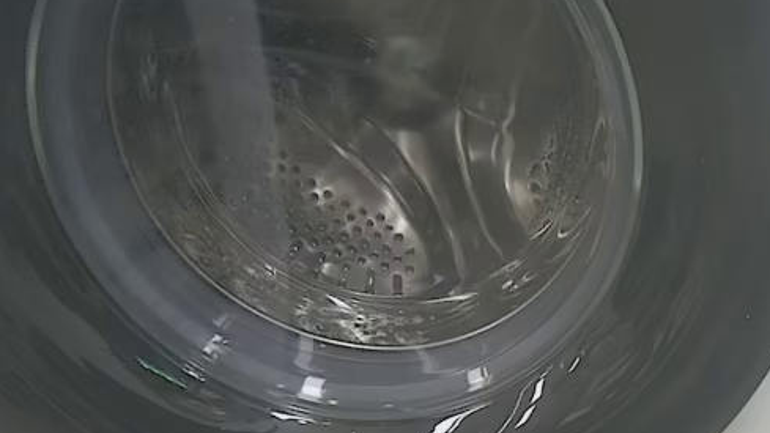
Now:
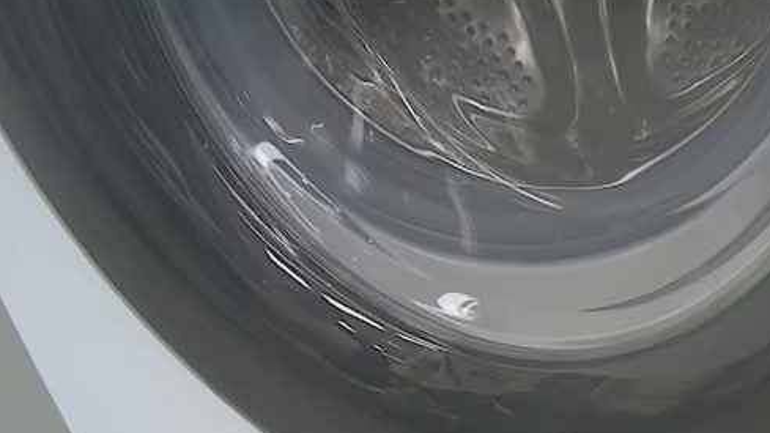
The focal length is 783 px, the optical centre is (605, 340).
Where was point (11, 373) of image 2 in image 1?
out of view
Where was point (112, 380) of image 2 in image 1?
out of view
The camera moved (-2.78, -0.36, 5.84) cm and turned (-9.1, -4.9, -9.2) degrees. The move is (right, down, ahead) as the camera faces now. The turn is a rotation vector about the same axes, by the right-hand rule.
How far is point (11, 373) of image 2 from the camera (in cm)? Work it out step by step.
In image 1: out of view, so can't triangulate
Depth ≈ 75.5 cm
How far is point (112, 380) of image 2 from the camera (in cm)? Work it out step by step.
In image 1: out of view, so can't triangulate
Depth ≈ 45.3 cm
